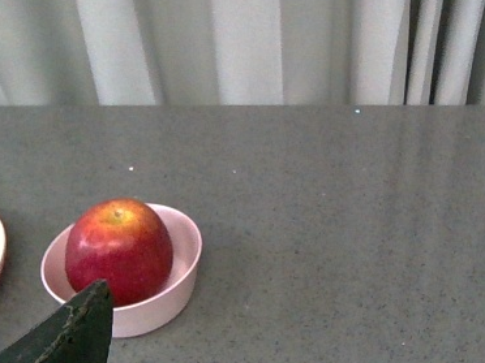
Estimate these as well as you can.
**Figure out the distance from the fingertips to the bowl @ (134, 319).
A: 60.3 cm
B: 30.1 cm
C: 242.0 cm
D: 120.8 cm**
B: 30.1 cm

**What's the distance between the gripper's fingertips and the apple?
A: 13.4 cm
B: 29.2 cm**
B: 29.2 cm

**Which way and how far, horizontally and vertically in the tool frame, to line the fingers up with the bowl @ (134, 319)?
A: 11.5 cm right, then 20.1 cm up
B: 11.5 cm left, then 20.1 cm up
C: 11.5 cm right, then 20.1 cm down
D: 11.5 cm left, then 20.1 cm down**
D: 11.5 cm left, then 20.1 cm down

